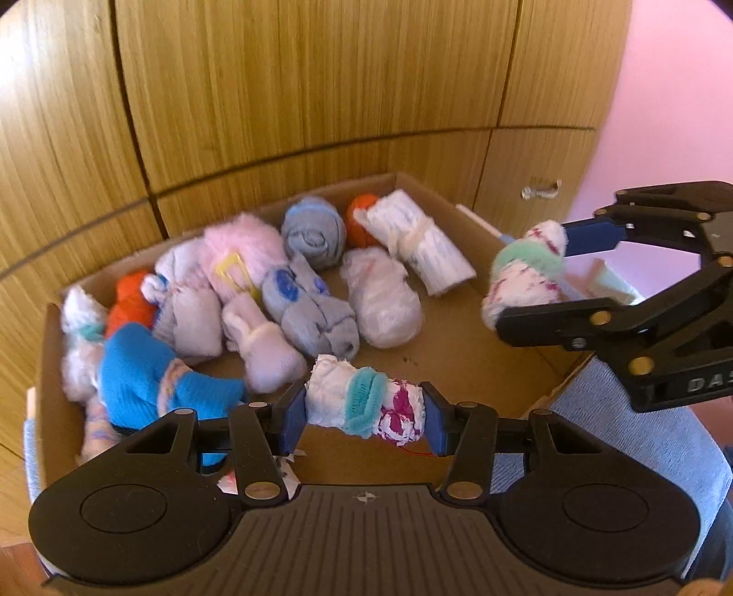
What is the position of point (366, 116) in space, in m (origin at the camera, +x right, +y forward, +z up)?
(0.000, 0.234, 0.148)

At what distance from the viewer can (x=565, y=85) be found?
12.22 inches

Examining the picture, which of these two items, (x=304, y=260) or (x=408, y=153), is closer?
(x=304, y=260)

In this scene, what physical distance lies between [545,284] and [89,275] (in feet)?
0.93

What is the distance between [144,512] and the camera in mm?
44

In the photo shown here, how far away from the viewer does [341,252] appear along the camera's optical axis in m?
0.24

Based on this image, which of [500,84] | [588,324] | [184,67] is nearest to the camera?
[588,324]

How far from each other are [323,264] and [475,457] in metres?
0.18

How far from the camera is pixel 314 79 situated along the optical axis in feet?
0.63

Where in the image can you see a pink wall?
(678, 69)

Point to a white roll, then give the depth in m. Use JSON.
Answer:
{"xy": [417, 241], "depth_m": 0.220}

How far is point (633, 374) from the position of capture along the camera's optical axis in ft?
0.25

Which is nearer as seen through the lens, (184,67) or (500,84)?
(184,67)

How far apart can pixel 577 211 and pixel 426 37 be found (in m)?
0.52

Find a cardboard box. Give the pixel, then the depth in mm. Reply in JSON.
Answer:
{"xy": [463, 353], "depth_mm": 211}

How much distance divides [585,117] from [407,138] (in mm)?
350

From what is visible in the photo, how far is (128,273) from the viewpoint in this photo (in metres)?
0.20

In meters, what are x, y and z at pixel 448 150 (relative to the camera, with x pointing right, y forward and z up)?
(0.080, 0.305, 0.156)

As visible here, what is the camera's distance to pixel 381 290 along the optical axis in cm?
19.6

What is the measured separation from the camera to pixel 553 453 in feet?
0.21

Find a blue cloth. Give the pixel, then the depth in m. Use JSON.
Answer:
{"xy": [642, 440], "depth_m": 0.167}
